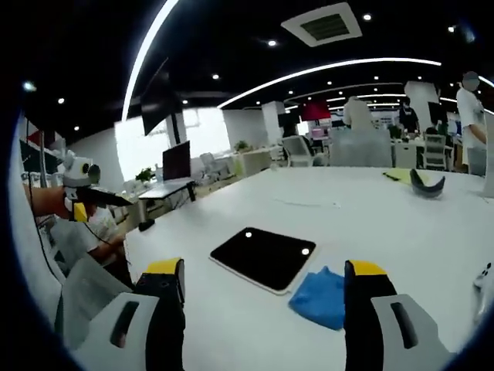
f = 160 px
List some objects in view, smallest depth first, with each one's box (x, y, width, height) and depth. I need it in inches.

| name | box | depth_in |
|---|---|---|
| blue cloth | [289, 267, 56, 63] | 7.9 |
| black tablet | [210, 227, 106, 67] | 13.2 |
| office chair | [330, 129, 62, 39] | 37.0 |
| black monitor | [163, 141, 28, 40] | 38.1 |
| office chair | [282, 135, 45, 32] | 87.0 |
| green potted plant | [135, 168, 19, 15] | 93.9 |
| office chair | [200, 152, 31, 30] | 167.6 |
| green potted plant | [235, 141, 15, 11] | 176.2 |
| black monitor | [331, 120, 14, 8] | 236.2 |

